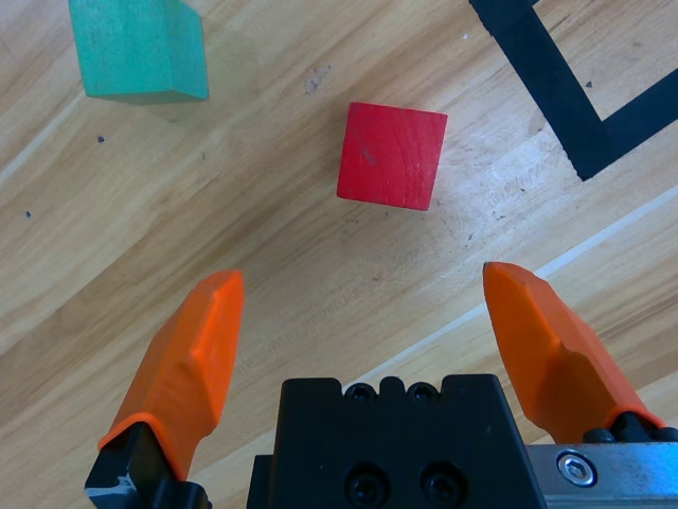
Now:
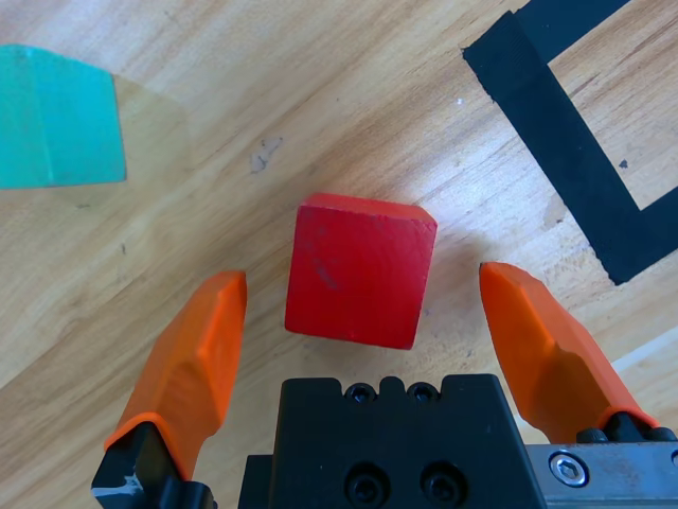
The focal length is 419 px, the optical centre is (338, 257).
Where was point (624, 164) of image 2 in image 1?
[589, 85]
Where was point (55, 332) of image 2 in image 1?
[146, 225]
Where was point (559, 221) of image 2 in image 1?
[540, 129]
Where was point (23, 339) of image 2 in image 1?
[121, 231]
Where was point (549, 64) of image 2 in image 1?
[533, 6]
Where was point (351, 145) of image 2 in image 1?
[382, 71]
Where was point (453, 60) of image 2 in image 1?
[461, 4]
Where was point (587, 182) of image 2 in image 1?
[561, 99]
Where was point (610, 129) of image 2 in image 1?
[579, 57]
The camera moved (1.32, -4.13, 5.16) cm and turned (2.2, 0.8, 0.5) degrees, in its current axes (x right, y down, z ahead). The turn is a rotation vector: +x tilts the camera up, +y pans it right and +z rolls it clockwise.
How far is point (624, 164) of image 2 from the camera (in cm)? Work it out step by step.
Match in image 1: (589, 85)
Lens distortion: small
With the camera's turn undone = (589, 85) rotated by (-2.2, -0.8, -0.5) degrees = (576, 103)
Shift in y = 103 - 164 = -61 px
Pixels from centre = 103 - 257 = -154 px
Depth = (focal length * move down - pixels from centre * move ahead) / shift = (419 * (-4.13) - (-154) * 5.16) / (-61) = (-1730.47 - (-794.64)) / (-61) = -935.83 / (-61) = 15.3 cm
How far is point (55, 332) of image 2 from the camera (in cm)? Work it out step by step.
Match in image 1: (146, 225)
Lens distortion: small
With the camera's turn undone = (146, 225) rotated by (-2.2, -0.8, -0.5) degrees = (139, 243)
Shift in y = 243 - 332 = -89 px
Pixels from centre = 243 - 257 = -14 px
Depth = (focal length * move down - pixels from centre * move ahead) / shift = (419 * (-4.13) - (-14) * 5.16) / (-89) = (-1730.47 - (-72.24)) / (-89) = -1658.23 / (-89) = 18.6 cm
